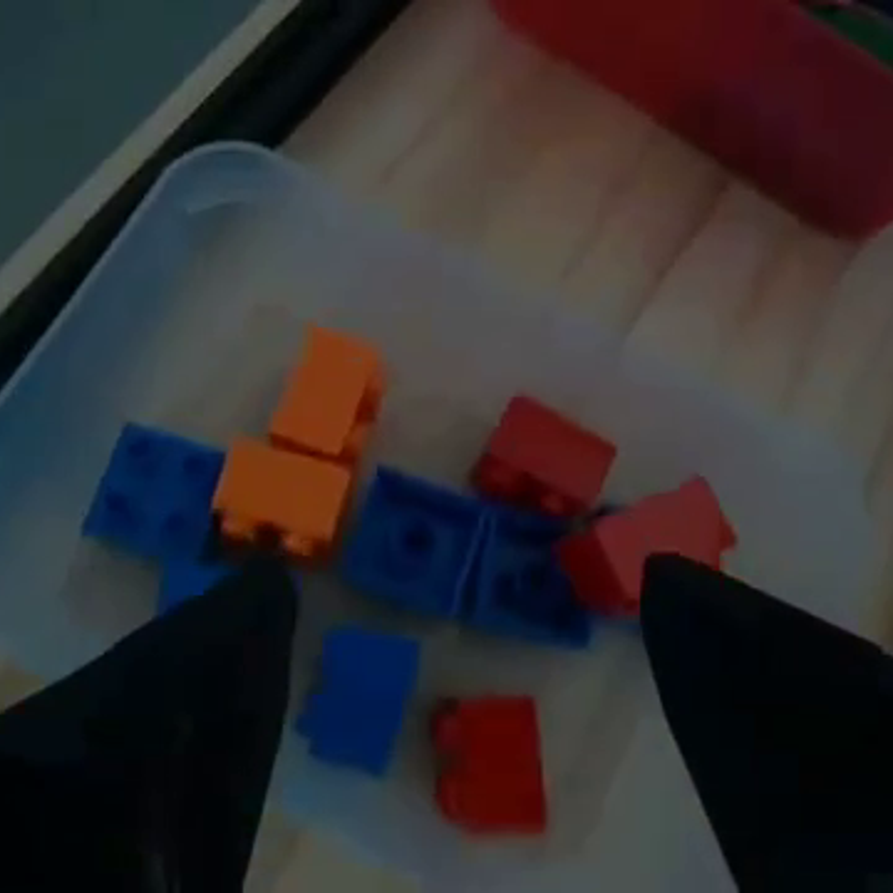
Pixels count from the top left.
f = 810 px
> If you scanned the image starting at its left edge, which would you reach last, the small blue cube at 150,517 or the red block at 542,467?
The red block
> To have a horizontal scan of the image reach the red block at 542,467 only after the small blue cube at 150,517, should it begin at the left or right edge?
Left
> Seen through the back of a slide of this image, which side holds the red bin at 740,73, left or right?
Left
